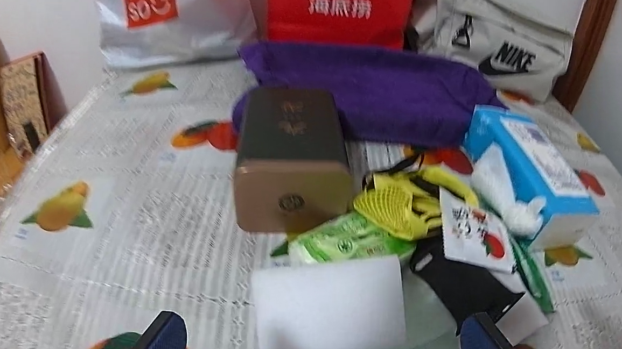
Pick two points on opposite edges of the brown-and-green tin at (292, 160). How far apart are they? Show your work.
Physical size ≈ 7.6 cm
Opposite edges: (236, 158), (348, 163)
Apparent size = √((348 − 236)² + (163 − 158)²) = 112 px
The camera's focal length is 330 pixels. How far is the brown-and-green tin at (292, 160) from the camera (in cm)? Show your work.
Depth = focal length × physical size / apparent size = 330 × 7.6 / 112 = 22.4 cm
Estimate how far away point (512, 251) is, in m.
0.234
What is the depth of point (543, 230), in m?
0.241
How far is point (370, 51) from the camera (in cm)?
46.0
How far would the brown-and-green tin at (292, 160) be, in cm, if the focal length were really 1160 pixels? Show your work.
Depth = focal length × physical size / apparent size = 1160 × 7.6 / 112 = 78.7 cm
